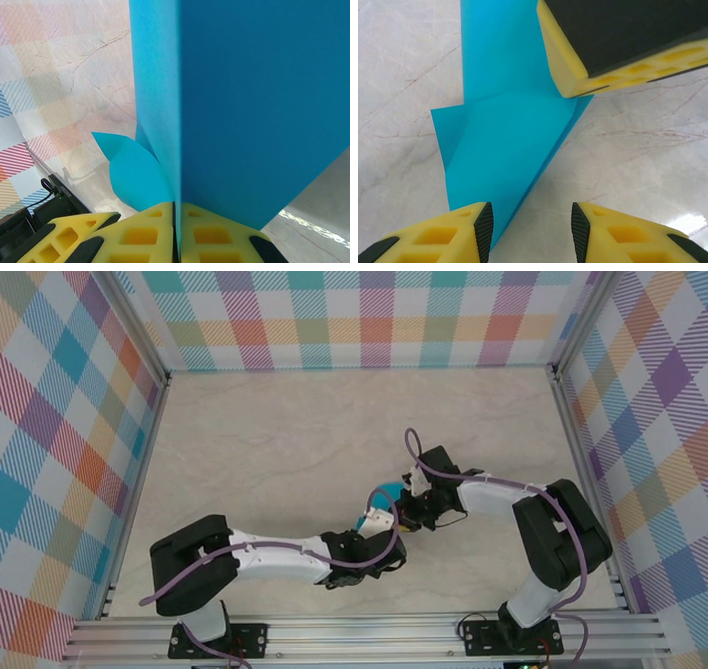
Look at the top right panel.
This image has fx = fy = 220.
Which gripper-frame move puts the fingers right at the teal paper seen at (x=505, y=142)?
15 millimetres to the left, 8 millimetres up, 49 millimetres forward.

